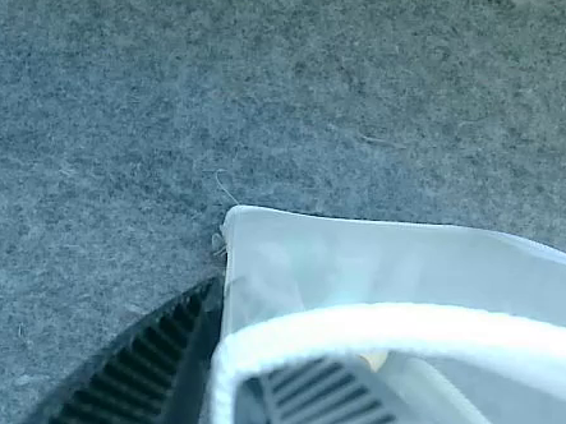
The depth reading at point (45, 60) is 24.3 centimetres.
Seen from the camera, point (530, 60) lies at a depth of 28.9 centimetres.
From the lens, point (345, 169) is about 26.9 centimetres away.
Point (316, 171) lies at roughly 26.6 centimetres from the camera.
